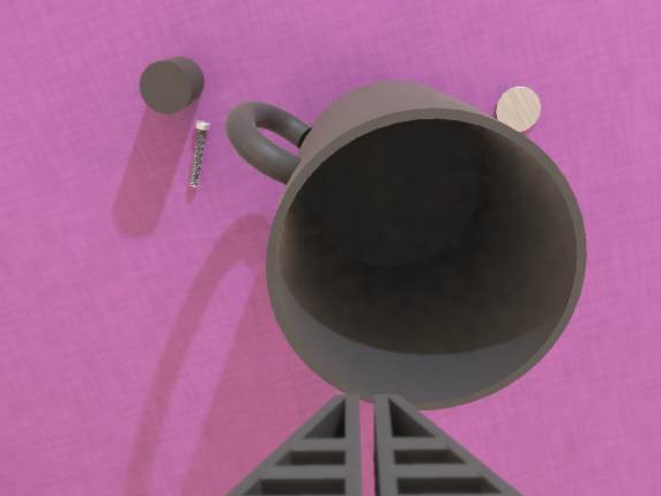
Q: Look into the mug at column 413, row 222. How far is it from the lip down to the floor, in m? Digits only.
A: 0.120
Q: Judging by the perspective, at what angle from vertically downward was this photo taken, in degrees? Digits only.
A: 18
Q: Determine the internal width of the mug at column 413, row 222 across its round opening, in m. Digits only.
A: 0.089
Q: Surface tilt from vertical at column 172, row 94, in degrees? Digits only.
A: 90
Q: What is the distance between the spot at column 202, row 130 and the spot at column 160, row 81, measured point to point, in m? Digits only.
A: 0.037
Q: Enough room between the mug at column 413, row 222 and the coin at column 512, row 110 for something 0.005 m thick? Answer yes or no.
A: yes
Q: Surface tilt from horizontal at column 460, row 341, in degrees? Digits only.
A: 89
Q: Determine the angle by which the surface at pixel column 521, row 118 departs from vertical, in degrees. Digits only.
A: 90
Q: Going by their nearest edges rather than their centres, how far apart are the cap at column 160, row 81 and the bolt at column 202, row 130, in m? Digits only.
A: 0.008
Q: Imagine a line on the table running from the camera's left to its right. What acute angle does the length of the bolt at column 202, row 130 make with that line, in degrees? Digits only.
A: 78
